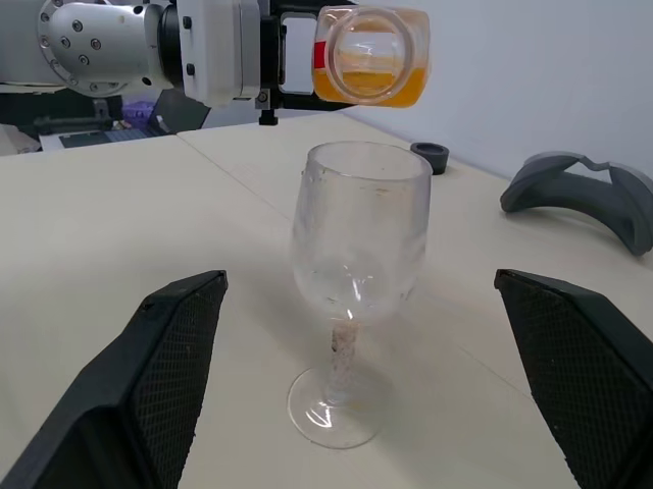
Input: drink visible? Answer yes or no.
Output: yes
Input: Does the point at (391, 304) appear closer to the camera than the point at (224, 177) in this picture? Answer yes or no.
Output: yes
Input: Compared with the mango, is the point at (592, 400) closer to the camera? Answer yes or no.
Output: I can't answer that: there isn't a mango in the photo.
